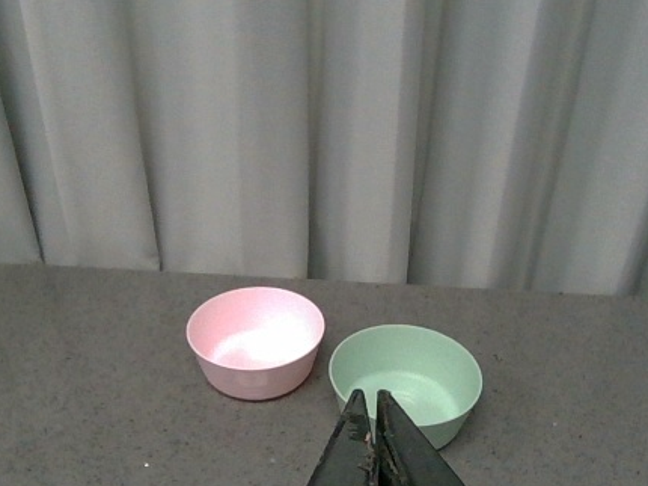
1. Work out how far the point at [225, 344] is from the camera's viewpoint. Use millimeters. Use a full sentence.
The point at [225, 344] appears at a camera distance of 552mm.
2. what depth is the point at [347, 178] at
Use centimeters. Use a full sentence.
Along the camera's viewing axis, the point at [347, 178] is 62.8cm out.
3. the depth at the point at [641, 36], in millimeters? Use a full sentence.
Seen from the camera, the point at [641, 36] lies at a depth of 557mm.
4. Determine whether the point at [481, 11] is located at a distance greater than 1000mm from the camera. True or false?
False
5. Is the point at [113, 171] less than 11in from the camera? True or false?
False
